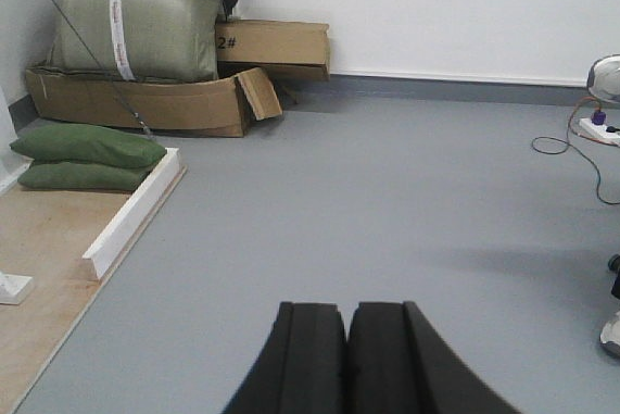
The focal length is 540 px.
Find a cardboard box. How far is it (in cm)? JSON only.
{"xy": [293, 50], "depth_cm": 238.9}
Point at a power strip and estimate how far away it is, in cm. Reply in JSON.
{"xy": [597, 132], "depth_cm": 240.2}
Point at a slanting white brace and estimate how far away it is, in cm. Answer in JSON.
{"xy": [20, 289], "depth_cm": 142.5}
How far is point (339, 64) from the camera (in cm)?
271.5
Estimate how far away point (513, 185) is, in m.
2.033
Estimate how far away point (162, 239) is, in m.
1.703
